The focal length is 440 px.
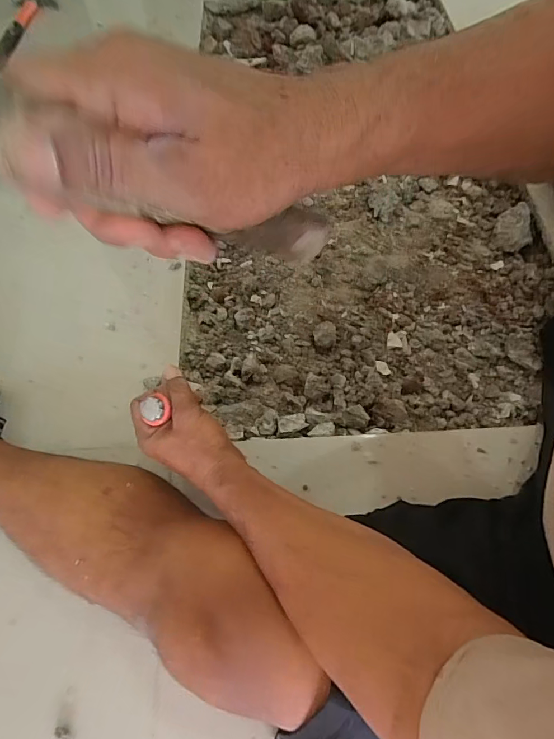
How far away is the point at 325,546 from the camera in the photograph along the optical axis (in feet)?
1.07

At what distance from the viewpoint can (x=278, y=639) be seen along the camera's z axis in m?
0.32

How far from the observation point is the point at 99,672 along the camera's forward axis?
1.460 feet

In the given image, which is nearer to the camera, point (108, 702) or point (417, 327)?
point (108, 702)

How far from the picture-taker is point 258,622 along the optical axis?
1.071 ft

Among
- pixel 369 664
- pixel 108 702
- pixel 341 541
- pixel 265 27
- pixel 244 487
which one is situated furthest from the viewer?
pixel 265 27

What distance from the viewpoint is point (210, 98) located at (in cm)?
15.3

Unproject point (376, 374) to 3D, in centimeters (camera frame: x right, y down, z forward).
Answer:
(14.5, 0.7, 63.1)

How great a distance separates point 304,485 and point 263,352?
214 millimetres

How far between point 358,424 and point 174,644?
0.36 meters

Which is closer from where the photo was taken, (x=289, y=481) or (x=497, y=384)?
(x=289, y=481)

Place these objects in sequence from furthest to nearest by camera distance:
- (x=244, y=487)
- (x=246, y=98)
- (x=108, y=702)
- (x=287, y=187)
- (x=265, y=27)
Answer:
(x=265, y=27) > (x=108, y=702) > (x=244, y=487) > (x=287, y=187) > (x=246, y=98)

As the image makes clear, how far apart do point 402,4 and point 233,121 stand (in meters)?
1.28

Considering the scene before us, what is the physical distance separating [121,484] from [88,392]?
20.0cm

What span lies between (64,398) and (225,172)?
51.5cm

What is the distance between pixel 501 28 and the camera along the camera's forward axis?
0.683 feet

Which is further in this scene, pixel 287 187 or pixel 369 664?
pixel 369 664

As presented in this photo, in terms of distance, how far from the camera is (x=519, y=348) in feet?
2.14

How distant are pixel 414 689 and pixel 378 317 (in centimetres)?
51.5

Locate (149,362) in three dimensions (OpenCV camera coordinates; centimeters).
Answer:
(-18.3, -1.0, 62.4)

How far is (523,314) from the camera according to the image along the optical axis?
677 mm

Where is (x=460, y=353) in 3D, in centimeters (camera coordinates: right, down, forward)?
(27.7, -2.4, 65.6)

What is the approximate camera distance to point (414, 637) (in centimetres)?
26.2
